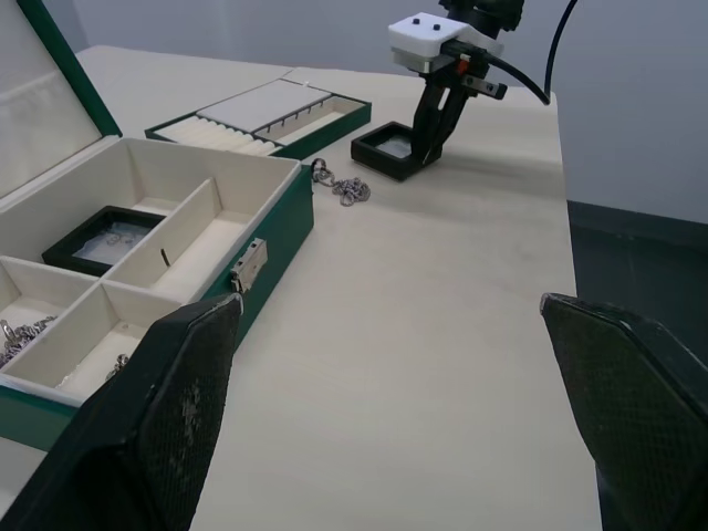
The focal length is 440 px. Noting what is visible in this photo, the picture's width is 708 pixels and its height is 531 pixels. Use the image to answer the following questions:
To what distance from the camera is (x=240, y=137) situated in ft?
1.449

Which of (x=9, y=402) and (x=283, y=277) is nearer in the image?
(x=9, y=402)

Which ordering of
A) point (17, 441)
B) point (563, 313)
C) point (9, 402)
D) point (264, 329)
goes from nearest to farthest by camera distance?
point (563, 313) → point (9, 402) → point (17, 441) → point (264, 329)

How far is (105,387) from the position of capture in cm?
6.2

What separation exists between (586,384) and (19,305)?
330 mm

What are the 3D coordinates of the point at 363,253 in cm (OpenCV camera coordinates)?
(0.7, -0.9, 33.9)

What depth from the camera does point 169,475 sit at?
0.201 ft

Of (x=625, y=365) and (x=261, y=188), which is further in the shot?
(x=261, y=188)

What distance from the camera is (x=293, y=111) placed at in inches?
19.54

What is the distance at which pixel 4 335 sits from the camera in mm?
258

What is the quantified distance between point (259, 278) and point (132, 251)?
0.273ft

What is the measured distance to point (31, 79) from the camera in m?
0.313

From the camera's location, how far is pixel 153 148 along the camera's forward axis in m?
0.350

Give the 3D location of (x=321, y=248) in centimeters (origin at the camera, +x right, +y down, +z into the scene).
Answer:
(-2.6, -1.3, 34.3)

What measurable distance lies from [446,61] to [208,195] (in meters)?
0.232

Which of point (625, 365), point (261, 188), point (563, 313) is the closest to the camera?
point (625, 365)

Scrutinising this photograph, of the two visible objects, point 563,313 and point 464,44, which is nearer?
point 563,313

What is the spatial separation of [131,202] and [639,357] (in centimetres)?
39.0

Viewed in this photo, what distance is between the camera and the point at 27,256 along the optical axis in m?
0.285

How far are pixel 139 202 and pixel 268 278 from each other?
0.556 feet

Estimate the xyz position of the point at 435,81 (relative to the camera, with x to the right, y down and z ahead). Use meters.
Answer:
(0.074, -0.167, 0.394)

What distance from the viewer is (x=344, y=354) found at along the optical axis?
26.4cm

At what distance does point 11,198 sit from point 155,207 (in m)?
0.106
